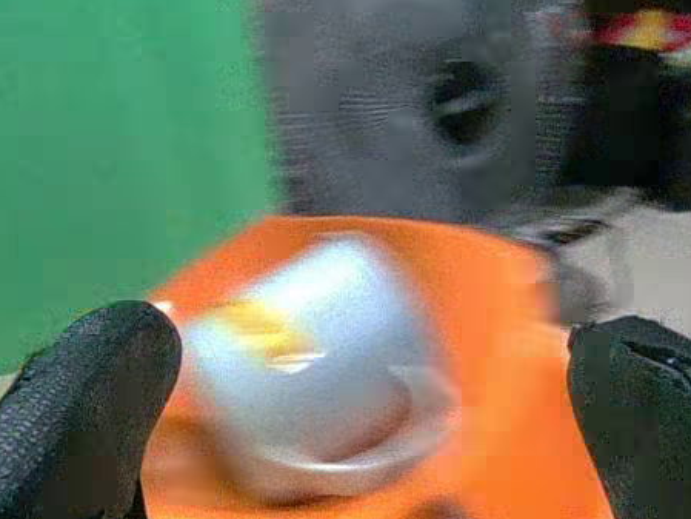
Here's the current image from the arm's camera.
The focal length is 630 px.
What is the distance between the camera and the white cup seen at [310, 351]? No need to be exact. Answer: 195 millimetres
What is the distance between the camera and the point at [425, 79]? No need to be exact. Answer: 656 millimetres
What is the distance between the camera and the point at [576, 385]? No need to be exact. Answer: 101 millimetres
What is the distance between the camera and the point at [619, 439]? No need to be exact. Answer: 87 millimetres
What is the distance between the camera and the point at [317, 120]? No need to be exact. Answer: 628 millimetres
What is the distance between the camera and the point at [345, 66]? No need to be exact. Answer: 624 millimetres
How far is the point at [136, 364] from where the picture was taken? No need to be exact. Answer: 84 millimetres
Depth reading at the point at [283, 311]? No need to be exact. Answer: 203 millimetres
